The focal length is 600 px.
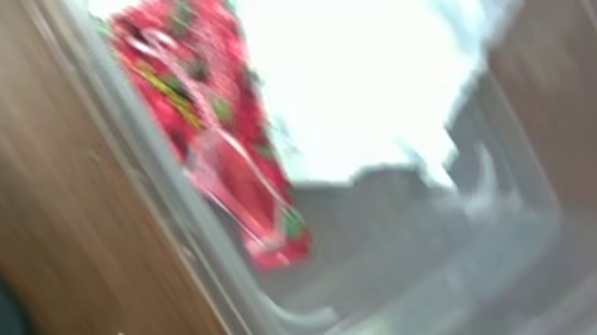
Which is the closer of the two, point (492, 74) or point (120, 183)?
point (120, 183)

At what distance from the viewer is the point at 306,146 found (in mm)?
291

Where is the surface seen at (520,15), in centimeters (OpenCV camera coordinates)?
(10.3, -7.2, 30.0)

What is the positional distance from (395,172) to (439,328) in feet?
0.279

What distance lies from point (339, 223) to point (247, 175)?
65 mm

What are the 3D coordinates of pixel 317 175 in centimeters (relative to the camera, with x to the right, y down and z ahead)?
(0.8, 0.4, 29.6)

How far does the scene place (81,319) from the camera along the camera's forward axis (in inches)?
10.71

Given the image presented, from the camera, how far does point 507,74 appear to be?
1.084ft

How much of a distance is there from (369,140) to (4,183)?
0.579ft

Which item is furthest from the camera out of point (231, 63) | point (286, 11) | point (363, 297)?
point (363, 297)

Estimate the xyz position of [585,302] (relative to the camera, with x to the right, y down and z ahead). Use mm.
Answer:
(107, 51, 243)

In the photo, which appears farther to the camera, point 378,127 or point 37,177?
point 378,127

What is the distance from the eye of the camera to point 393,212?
326mm

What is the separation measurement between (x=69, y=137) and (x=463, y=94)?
0.211 meters

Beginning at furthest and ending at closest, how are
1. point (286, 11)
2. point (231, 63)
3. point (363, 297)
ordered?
1. point (363, 297)
2. point (286, 11)
3. point (231, 63)

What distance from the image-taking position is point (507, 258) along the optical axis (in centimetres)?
34.6

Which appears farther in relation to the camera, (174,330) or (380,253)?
(380,253)

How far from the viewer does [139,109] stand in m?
0.183

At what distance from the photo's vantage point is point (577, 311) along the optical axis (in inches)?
9.48

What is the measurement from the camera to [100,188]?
278mm

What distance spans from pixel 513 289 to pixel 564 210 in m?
0.049

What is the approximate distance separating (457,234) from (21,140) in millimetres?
232

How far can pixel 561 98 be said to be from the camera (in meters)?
0.305
